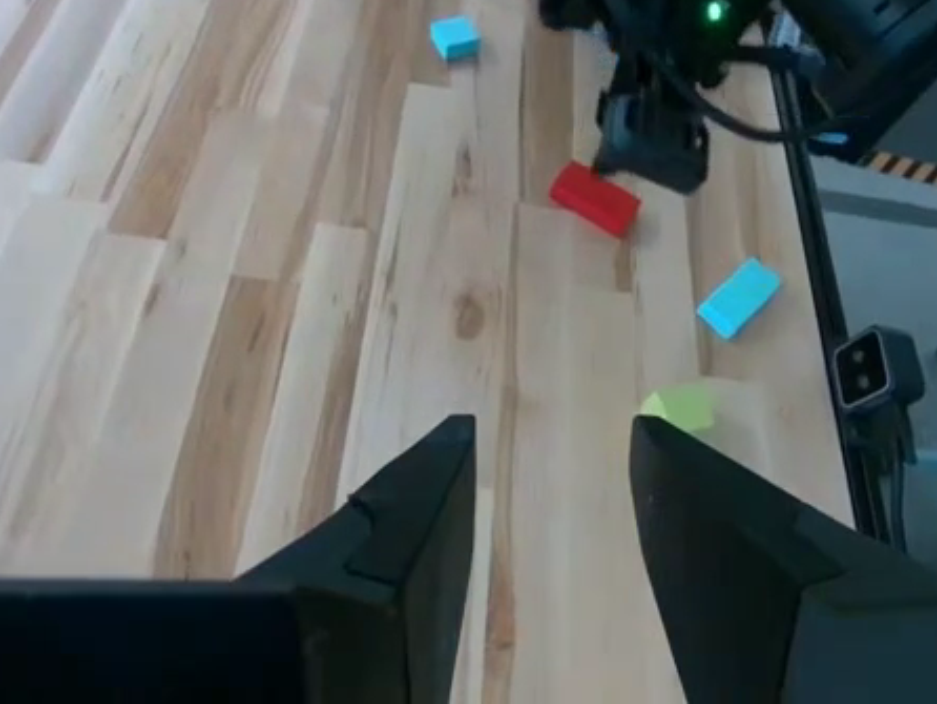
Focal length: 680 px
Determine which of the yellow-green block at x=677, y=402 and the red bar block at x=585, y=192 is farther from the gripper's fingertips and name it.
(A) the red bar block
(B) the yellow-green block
(A) the red bar block
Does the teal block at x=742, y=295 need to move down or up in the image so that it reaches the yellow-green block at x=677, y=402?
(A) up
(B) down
(B) down
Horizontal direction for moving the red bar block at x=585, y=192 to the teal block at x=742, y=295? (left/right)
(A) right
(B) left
(A) right
